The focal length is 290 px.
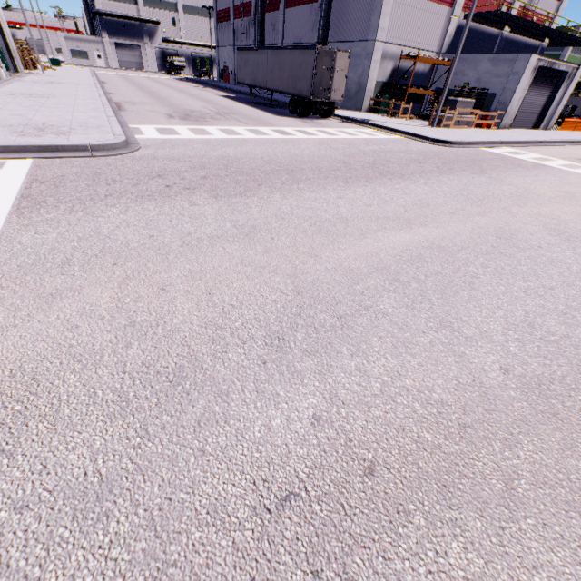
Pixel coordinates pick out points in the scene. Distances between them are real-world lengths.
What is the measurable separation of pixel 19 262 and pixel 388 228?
20.7 feet

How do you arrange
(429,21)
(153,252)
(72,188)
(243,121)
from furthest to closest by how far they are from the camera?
(429,21) → (243,121) → (72,188) → (153,252)

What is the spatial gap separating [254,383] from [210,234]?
325cm

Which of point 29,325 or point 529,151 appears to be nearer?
point 29,325

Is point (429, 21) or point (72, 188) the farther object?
point (429, 21)

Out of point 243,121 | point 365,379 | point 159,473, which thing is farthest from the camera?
point 243,121

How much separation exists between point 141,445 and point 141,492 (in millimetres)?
341

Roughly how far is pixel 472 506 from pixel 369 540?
2.79 feet

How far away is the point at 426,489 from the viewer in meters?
2.20

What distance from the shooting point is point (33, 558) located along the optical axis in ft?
5.64

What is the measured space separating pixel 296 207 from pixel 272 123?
43.3 feet

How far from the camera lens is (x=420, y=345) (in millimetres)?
3432

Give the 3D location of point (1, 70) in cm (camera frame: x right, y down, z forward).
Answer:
(-2155, -1641, 2166)

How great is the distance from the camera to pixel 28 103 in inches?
541

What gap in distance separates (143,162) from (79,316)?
6844 mm

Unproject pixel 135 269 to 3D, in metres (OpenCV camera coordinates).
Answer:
(-2.22, -0.31, 4.16)

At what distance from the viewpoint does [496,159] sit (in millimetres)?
14094

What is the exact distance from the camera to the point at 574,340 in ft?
12.3

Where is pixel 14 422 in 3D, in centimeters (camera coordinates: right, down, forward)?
(-221, 106, 233)

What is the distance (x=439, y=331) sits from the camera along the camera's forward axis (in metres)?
3.65

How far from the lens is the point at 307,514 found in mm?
2012

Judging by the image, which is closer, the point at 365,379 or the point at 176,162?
the point at 365,379

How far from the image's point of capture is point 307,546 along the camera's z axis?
6.14ft
